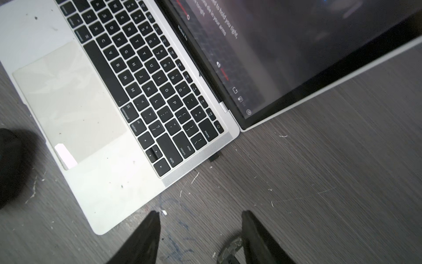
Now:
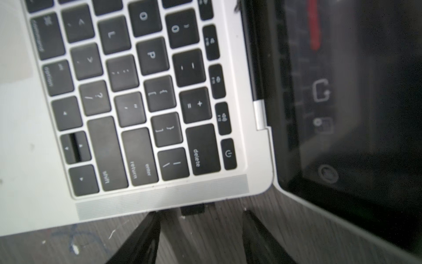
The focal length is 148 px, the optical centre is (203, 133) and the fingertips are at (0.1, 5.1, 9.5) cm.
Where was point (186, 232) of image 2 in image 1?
[215, 174]
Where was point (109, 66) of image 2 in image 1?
[158, 113]
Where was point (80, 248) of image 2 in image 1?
[167, 210]
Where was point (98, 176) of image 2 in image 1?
[168, 162]
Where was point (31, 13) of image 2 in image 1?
[120, 106]
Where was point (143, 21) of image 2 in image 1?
[167, 92]
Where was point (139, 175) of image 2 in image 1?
[186, 152]
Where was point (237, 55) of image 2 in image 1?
[206, 90]
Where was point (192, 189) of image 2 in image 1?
[210, 148]
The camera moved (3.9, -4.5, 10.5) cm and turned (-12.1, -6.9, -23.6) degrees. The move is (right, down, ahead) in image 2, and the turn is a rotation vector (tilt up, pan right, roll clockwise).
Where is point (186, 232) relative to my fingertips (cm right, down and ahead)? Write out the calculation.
Same point in image 1: (215, 174)
Lens distortion: small
Without the rotation = (215, 174) rotated by (12.1, 6.9, 23.6) degrees = (221, 148)
Parallax in y = 148 − 232 = -84 px
Pixels from centre = 148 − 133 = 15 px
Depth = (focal length × move down − pixels from centre × move ahead) ÷ parallax = (148 × (-4.5) − 15 × 10.5) ÷ (-84) = (-666 − 157.5) ÷ (-84) = -823.5 ÷ (-84) = 9.8 cm
Right of the camera ≈ -1.1 cm
Down from the camera ≈ 6.1 cm
Offset = (right, down, depth) − fingertips = (-1.1, 6.1, 9.8) − (0.1, 5.1, 9.5) = (-1.2, 1.0, 0.3) cm
If I closed now, would that point be between the fingertips? maybe
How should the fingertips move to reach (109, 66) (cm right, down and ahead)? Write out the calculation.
Same point in image 1: (158, 113)
Lens distortion: small
Without the rotation = (158, 113) rotated by (12.1, 6.9, 23.6) degrees = (193, 68)
Parallax in x = 193 − 109 = 84 px
Pixels from centre = 193 − 203 = -10 px
Depth = (focal length × move right − pixels from centre × move ahead) ÷ parallax = (148 × 3.9 − (-10) × 10.5) ÷ 84 = (577.2 − (-105)) ÷ 84 = 682.2 ÷ 84 = 8.1 cm
Right of the camera ≈ -5.2 cm
Down from the camera ≈ -3.4 cm
Offset = (right, down, depth) − fingertips = (-5.2, -3.4, 8.1) − (0.1, 5.1, 9.5) = (-5.3, -8.5, -1.4) cm
If I closed now, would that point be between the fingertips? no
